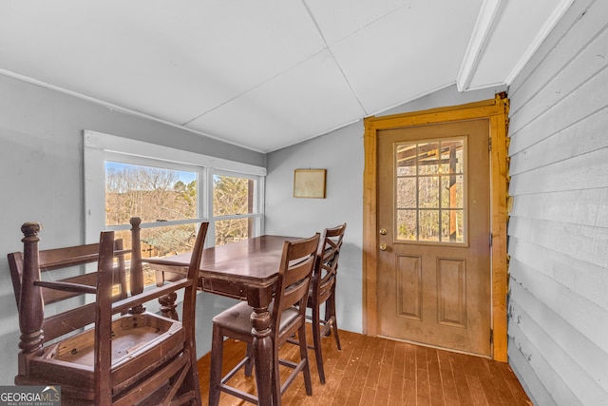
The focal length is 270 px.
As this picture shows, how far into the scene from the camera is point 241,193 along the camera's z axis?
112 inches

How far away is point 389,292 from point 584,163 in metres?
1.70

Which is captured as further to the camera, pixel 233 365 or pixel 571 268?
pixel 233 365

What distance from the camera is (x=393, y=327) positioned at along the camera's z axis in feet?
8.07

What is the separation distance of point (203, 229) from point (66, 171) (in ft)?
2.90

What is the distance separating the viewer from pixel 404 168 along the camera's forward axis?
8.04 feet

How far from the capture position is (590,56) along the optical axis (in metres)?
1.14

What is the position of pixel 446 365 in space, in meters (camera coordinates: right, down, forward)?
(1.11, 1.26, 2.07)

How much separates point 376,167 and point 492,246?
1.13 metres

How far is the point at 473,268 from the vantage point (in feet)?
7.30

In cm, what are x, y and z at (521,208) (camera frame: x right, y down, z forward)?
(150, 4, 185)

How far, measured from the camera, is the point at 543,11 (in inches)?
53.7

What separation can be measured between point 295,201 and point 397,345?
166 centimetres

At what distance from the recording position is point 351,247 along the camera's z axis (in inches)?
103

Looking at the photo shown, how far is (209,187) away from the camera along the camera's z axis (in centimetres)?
232

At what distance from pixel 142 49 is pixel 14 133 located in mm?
674

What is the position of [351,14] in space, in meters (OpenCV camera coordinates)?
(0.22, -0.90, 1.28)

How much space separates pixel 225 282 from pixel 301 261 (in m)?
0.52

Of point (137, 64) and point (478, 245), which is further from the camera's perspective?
point (478, 245)

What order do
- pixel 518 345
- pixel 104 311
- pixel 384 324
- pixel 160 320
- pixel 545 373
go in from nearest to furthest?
pixel 104 311, pixel 160 320, pixel 545 373, pixel 518 345, pixel 384 324

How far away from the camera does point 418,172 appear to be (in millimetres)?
2400

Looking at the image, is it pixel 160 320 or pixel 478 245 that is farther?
pixel 478 245

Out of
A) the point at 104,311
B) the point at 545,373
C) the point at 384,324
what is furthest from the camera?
the point at 384,324
